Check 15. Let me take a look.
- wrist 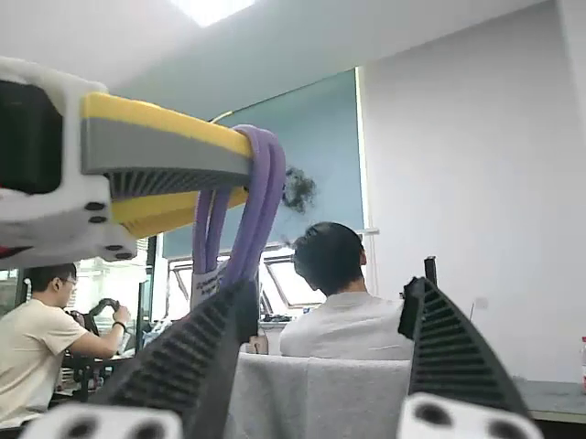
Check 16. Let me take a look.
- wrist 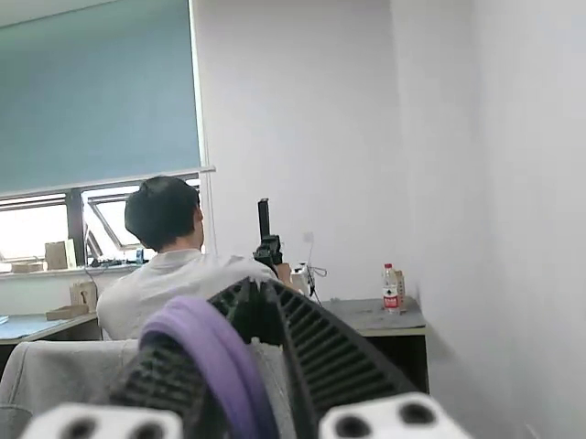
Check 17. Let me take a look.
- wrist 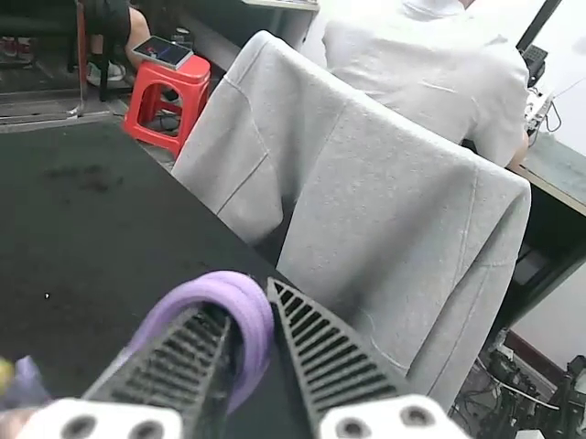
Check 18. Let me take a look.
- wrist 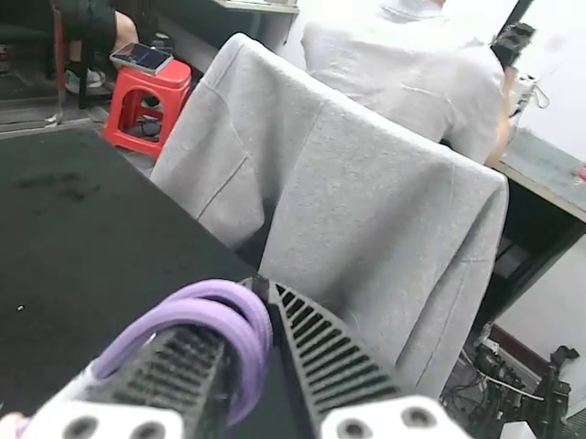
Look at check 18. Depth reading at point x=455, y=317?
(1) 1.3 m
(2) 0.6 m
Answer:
2
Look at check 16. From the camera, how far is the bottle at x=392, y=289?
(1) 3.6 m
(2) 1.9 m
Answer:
2
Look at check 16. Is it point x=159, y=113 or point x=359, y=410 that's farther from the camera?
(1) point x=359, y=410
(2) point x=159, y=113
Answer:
2
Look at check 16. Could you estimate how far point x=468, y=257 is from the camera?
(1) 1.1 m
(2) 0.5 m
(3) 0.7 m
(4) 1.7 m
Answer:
4
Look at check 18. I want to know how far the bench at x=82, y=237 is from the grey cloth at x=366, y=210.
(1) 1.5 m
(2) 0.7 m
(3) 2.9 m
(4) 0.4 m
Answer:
4
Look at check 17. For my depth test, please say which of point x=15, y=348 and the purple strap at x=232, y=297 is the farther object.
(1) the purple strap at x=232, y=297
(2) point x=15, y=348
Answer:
2
